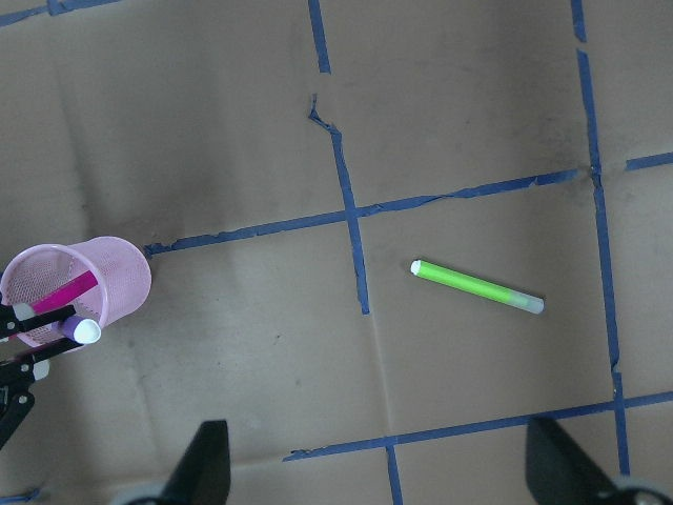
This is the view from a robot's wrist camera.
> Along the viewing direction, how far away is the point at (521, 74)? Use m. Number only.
0.45
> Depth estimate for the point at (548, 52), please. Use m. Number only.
0.45
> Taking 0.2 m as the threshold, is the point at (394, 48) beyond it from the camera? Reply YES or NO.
YES
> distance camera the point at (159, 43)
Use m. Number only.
0.46
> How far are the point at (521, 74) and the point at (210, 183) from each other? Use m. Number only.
0.31
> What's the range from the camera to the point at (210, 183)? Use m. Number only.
0.47
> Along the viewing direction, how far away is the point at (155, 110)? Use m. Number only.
0.46
